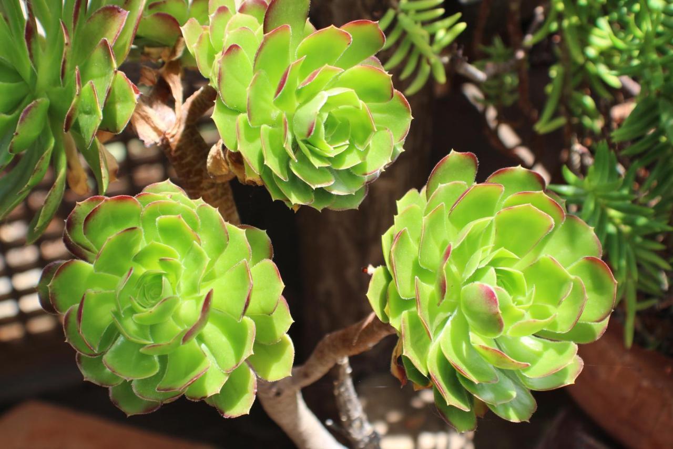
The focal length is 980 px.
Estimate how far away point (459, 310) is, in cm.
45.3
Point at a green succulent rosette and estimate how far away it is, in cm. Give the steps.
Position in the image: (488, 291)
Endpoints: (468, 153), (511, 420)
Apparent size = √((511 - 468)² + (420 - 153)²) = 270 px
Actual size ≈ 12.3 cm
Depth = focal length · actual size / apparent size = 980 · 12.3 / 270 = 44.6 cm
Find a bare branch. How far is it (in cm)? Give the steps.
Position in the image: (184, 137)
Endpoints: (155, 73), (232, 223)
Apparent size = √((232 - 155)² + (223 - 73)²) = 169 px
Actual size ≈ 8.6 cm
Depth = focal length · actual size / apparent size = 980 · 8.6 / 169 = 49.9 cm
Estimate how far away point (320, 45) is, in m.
0.442
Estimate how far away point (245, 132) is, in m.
0.433
